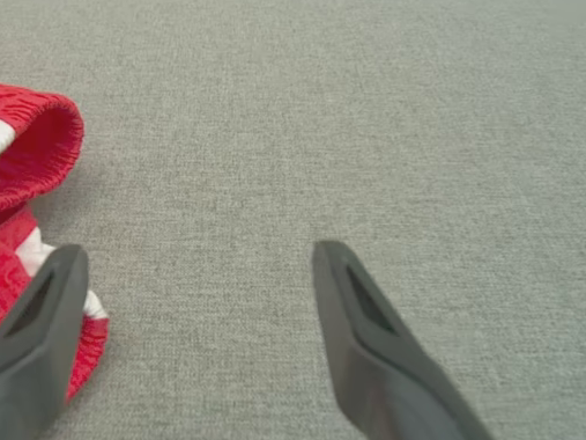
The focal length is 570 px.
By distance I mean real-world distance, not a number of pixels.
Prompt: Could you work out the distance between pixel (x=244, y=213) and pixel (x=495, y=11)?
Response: I get 246 mm.

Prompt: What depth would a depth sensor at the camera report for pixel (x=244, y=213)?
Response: It's roughly 222 mm from the lens.

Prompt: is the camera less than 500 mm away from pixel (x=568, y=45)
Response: yep

